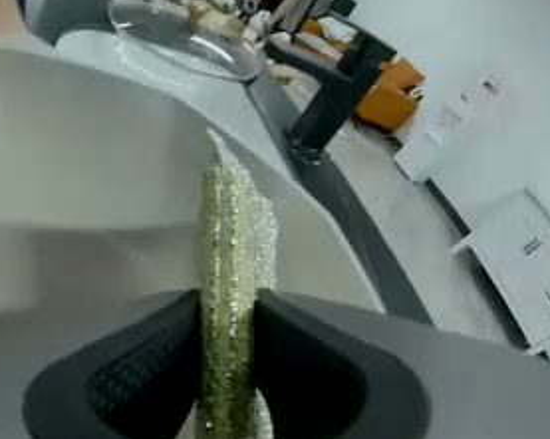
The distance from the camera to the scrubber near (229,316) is 9.9 cm.
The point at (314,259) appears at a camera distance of 17.5 cm.
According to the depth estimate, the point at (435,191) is 288.5 cm from the camera.
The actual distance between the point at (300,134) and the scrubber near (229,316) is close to 35.1 cm.
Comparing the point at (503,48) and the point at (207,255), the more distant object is the point at (503,48).
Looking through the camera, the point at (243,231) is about 10.8 cm away.
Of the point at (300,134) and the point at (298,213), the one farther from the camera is the point at (300,134).
